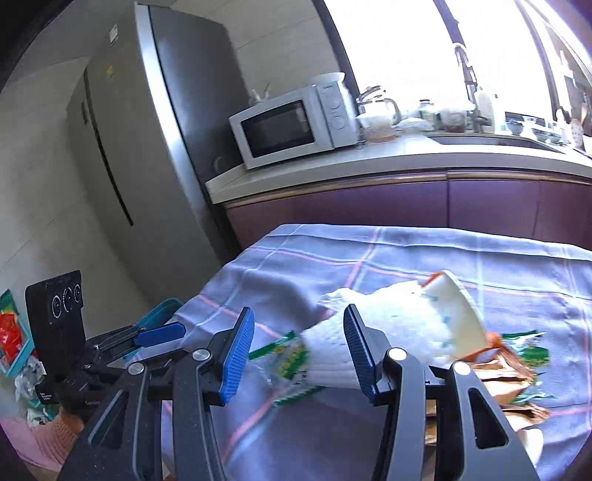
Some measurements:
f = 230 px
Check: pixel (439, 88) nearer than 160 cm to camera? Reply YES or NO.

YES.

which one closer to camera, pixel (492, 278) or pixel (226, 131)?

Pixel (492, 278).

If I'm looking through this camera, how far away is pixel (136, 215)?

83.8 cm.

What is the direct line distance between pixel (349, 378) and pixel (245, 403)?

10.8 cm.

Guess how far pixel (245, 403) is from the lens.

18.5 cm.

